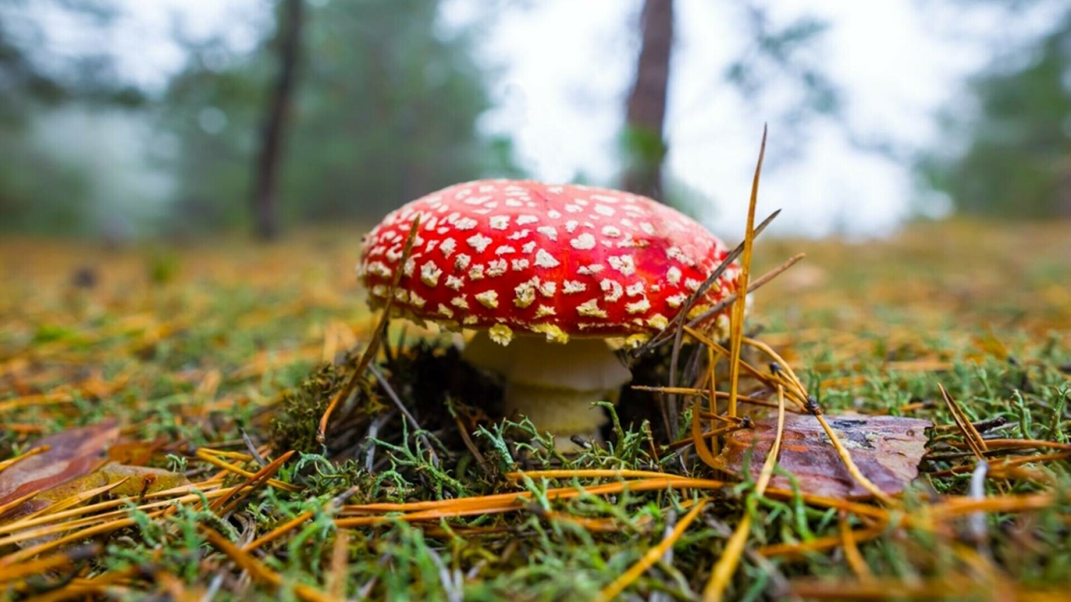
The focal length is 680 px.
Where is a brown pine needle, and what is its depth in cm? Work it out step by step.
Location: (526, 495)
Edge pixels: (343, 511), (725, 482)
Apparent size = √((725 - 343)² + (511 - 482)²) = 383 px
Real size ≈ 6.9 cm
Distance = focal length · real size / apparent size = 680 · 6.9 / 383 = 12.3 cm
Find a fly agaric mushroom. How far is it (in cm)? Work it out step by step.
Location: (544, 283)
Edge pixels: (361, 263), (731, 292)
Apparent size = √((731 - 361)² + (292 - 263)²) = 371 px
Real size ≈ 7.6 cm
Distance = focal length · real size / apparent size = 680 · 7.6 / 371 = 13.9 cm
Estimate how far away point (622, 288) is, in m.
0.132
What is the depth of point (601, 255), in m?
0.134
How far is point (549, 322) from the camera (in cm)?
13.2
